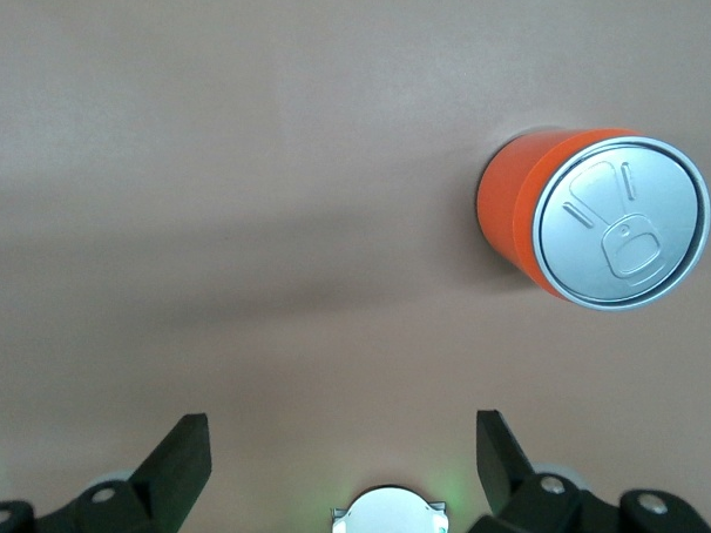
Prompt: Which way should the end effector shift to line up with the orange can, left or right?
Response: right

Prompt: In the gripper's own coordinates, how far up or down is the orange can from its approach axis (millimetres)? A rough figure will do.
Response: up by 67

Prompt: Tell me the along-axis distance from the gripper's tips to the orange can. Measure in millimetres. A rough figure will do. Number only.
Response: 264

